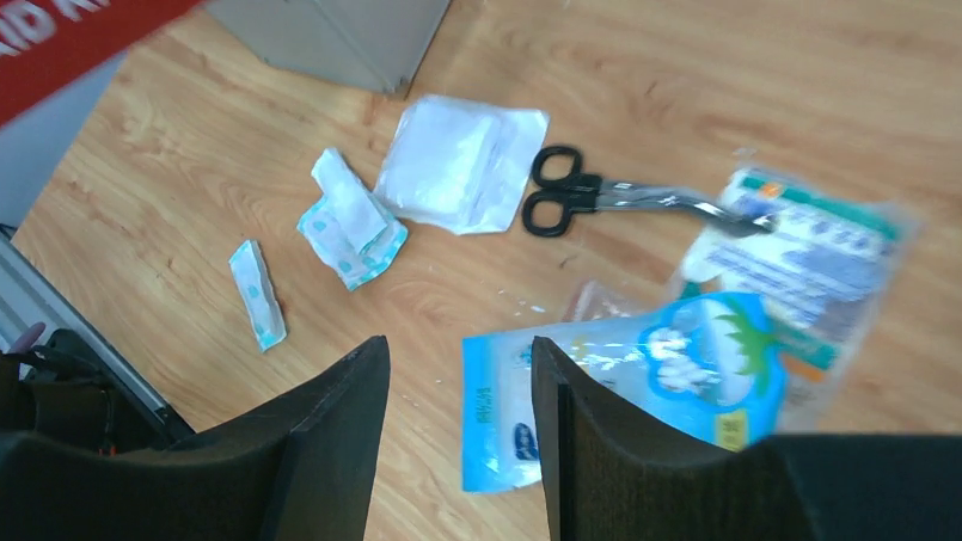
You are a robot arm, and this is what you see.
(1) Looking down the gripper's axis, how far ahead of the tips is the blue packet located at (686,358)?
Solution: Approximately 5.3 centimetres.
(2) Figure out whether the blue packet located at (686,358) lies left or right of the hand.
Solution: Right, that's it.
